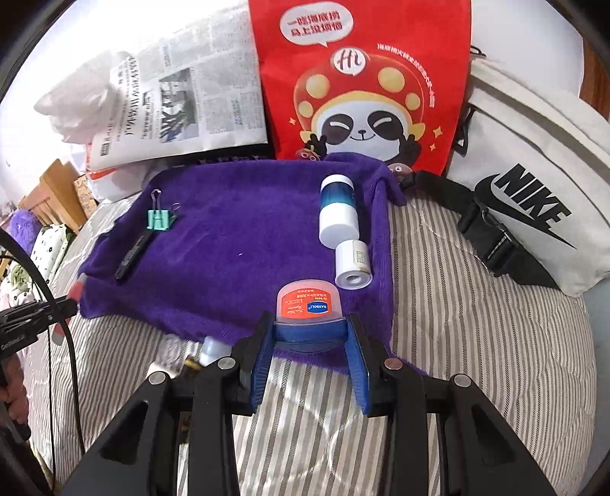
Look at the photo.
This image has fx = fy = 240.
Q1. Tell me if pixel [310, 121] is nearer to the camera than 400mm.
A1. yes

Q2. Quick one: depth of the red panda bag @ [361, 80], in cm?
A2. It's roughly 18.8cm from the lens.

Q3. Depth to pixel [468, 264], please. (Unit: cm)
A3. Estimated at 20.2cm.

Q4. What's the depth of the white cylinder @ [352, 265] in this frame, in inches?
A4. 6.9in, roughly.

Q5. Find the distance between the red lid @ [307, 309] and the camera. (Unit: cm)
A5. Around 11.2cm.

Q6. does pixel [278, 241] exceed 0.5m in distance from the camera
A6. no

